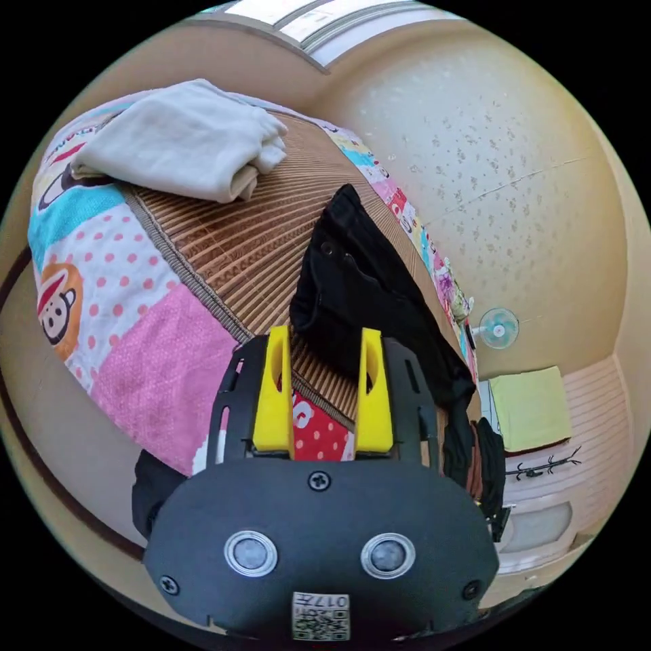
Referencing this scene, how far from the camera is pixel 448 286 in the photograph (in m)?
1.247

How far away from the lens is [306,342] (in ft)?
0.849

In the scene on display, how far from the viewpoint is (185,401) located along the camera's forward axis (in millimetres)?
141

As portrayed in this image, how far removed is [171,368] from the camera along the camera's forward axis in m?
0.140

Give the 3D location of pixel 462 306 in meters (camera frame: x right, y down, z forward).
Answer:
(1.029, -0.204, 1.255)

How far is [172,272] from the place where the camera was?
0.157 meters

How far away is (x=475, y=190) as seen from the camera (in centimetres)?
104.3

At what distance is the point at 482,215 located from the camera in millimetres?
1151

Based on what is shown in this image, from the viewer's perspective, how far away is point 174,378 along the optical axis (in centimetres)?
14.0

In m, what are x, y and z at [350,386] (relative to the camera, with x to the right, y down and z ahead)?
(0.035, 0.086, 0.300)

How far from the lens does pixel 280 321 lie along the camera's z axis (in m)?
0.247

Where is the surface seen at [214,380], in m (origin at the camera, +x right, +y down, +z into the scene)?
(-0.115, 0.047, 0.168)
